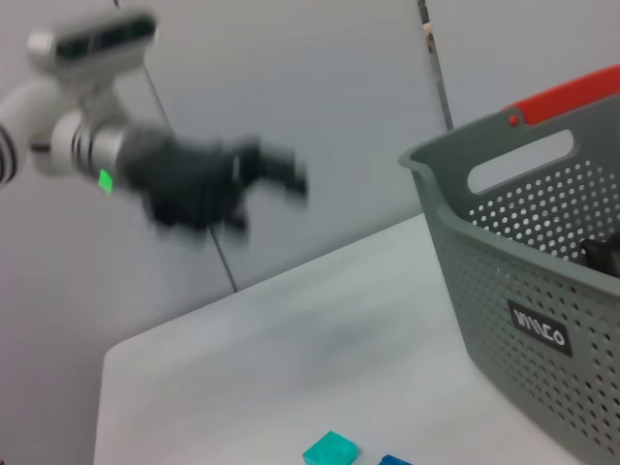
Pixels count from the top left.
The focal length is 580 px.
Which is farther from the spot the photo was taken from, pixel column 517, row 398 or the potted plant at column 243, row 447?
Not in this picture
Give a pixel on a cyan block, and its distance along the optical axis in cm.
column 329, row 449, 46.0 centimeters
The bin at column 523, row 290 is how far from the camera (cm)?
35.4
